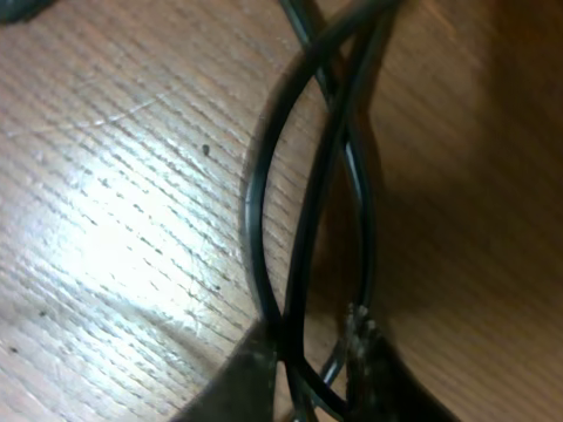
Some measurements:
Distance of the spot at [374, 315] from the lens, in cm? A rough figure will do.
About 11 centimetres.
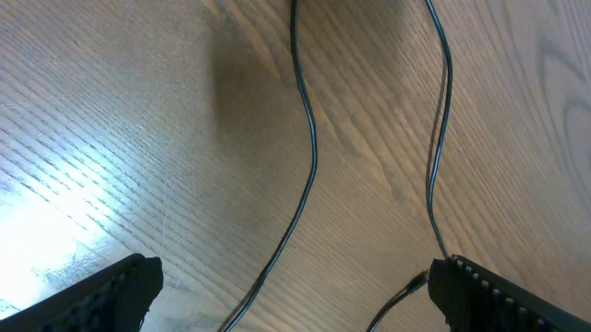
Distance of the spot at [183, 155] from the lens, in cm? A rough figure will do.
About 23 centimetres.
